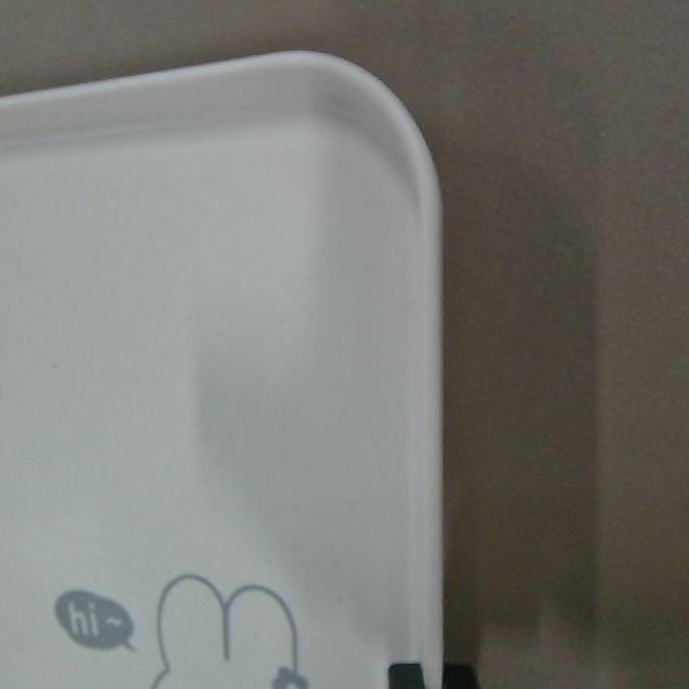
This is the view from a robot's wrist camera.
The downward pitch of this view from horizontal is 64 deg.
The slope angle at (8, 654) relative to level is 3 deg.
